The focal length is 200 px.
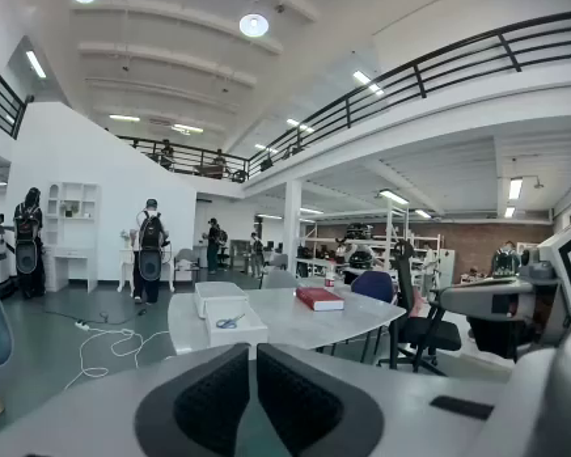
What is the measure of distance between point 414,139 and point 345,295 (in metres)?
2.131

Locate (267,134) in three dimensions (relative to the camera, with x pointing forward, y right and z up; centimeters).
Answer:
(661.6, -54.2, 329.2)

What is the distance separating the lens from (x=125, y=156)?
2920 millimetres

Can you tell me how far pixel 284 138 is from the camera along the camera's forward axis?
4.954 meters

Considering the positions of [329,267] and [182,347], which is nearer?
[182,347]

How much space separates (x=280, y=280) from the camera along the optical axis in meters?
1.726

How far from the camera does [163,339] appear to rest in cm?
156.4

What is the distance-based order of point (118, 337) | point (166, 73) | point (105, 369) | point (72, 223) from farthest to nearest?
point (166, 73) → point (72, 223) → point (118, 337) → point (105, 369)

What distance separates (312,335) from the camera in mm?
634

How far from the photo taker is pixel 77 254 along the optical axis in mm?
2208

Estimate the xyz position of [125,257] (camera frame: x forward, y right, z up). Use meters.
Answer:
(2.747, -2.791, -0.458)

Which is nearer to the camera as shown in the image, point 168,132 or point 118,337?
point 118,337

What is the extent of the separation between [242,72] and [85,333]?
7.199 m

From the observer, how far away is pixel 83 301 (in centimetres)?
180.9

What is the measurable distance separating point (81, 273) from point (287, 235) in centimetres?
414.7

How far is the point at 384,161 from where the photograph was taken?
142.52 inches

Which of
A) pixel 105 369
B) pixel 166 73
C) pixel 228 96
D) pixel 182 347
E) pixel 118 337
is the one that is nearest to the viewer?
pixel 182 347

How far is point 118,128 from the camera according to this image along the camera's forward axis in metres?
5.095

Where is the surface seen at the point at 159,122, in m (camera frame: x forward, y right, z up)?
(5.807, -4.328, 3.944)

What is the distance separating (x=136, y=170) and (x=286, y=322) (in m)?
3.947

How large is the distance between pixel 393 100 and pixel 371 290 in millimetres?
2822

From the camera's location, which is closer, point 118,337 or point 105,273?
point 118,337

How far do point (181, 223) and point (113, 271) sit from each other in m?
1.632
